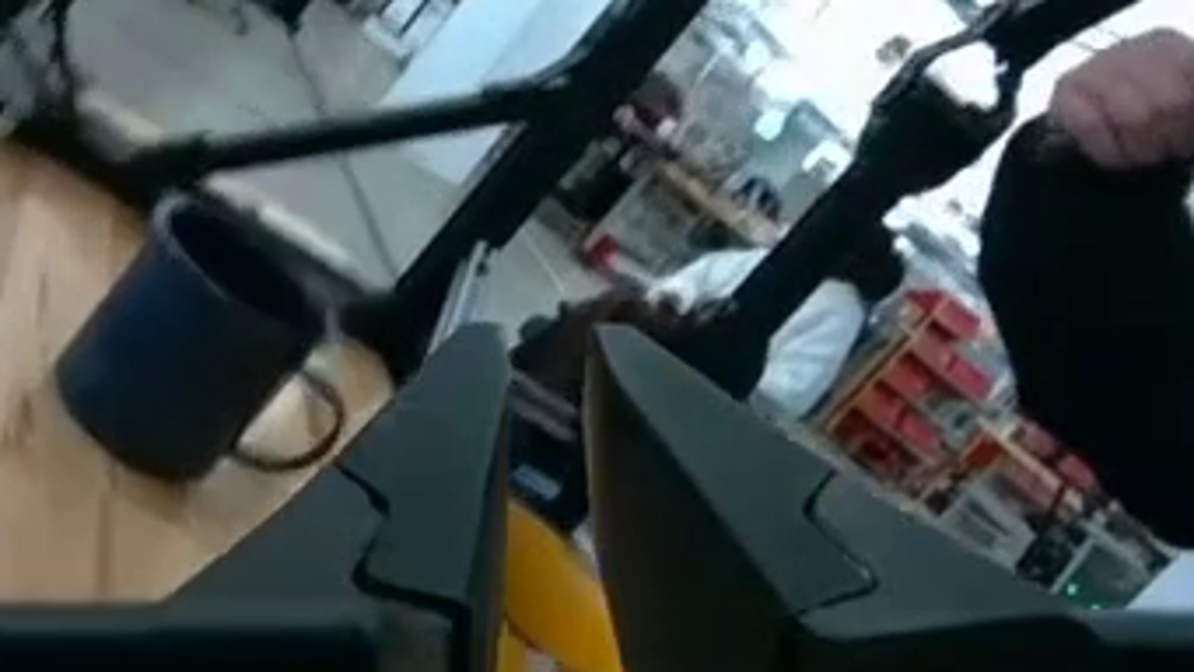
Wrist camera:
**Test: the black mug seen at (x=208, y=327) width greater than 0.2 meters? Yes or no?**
No

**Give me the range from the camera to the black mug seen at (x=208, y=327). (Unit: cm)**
47.7

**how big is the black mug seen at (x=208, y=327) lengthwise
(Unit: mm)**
122

